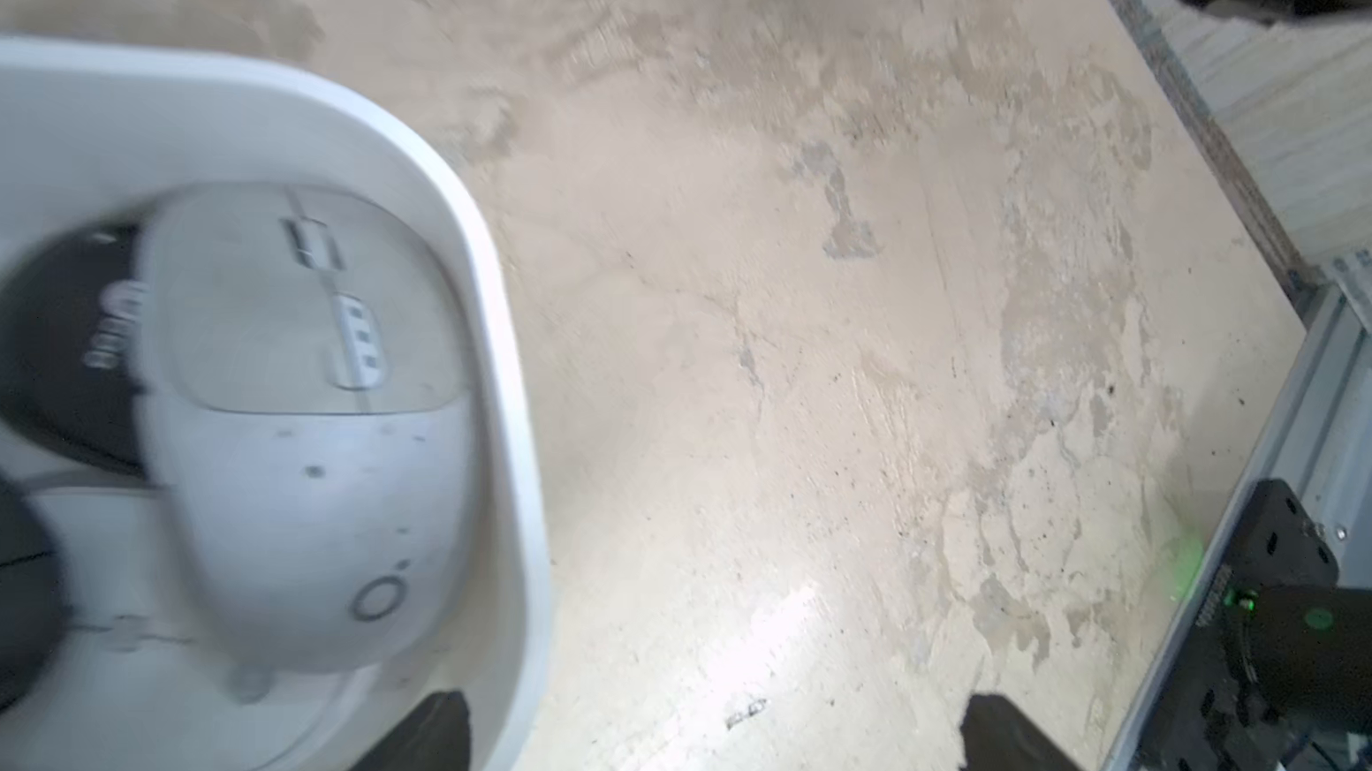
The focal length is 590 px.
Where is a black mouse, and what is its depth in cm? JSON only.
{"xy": [59, 351], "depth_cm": 12.7}
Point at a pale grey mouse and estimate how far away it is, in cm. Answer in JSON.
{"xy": [306, 442], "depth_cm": 12.1}
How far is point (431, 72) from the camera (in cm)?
20.7
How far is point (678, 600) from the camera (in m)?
0.205
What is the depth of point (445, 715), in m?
0.089
